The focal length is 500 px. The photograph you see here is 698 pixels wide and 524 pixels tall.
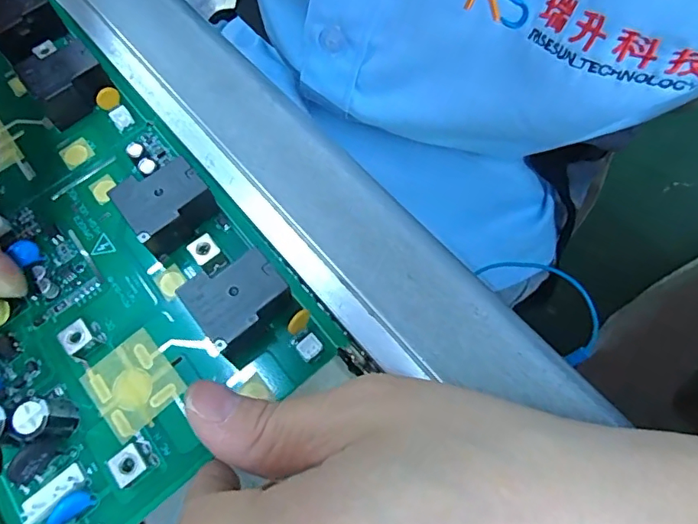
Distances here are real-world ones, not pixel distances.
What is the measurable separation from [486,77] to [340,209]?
0.246 feet

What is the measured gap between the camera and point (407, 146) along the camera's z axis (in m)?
0.34

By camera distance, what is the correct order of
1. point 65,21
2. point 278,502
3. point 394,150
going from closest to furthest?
point 278,502, point 65,21, point 394,150

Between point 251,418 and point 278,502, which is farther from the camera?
point 251,418

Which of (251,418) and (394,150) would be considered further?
(394,150)

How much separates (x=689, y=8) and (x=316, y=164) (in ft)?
0.40

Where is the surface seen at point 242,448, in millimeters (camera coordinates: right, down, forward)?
(-29, 49, 137)

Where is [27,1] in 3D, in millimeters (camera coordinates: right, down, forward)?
(-148, -120, 212)

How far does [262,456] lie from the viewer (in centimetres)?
13.7

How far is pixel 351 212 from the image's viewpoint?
18.9cm

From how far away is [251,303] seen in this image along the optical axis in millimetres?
168

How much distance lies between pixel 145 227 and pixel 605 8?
165 millimetres

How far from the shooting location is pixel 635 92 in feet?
0.54

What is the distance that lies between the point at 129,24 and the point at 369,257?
16.3 cm

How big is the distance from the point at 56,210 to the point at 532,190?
0.942ft

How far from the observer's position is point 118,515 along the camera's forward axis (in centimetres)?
16.4

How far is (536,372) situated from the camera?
0.17 meters

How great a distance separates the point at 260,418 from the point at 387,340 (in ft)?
0.19

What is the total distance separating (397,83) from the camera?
21.5cm

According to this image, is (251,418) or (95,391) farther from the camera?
(95,391)

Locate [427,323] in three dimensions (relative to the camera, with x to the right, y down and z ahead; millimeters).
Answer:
(26, 20, 175)

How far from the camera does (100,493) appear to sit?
16.6cm

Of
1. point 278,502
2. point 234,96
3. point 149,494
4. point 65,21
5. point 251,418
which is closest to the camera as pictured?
point 278,502
